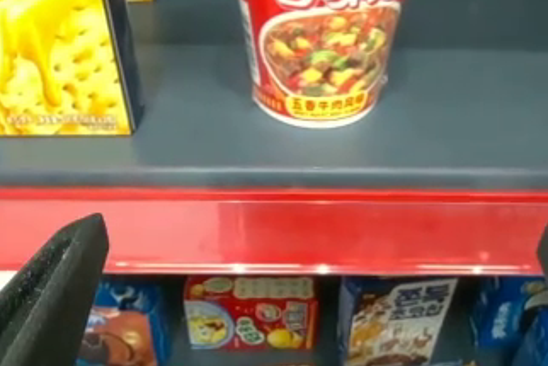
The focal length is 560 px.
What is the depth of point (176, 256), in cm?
26.4
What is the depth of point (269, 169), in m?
0.256
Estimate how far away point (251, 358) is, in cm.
64.5
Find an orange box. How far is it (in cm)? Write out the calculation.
Location: (247, 312)
Opposite edges: (186, 312), (317, 312)
Apparent size = 317 - 186 = 131 px
Physical size ≈ 14.6 cm
Depth = focal length · physical size / apparent size = 560 · 14.6 / 131 = 62.4 cm
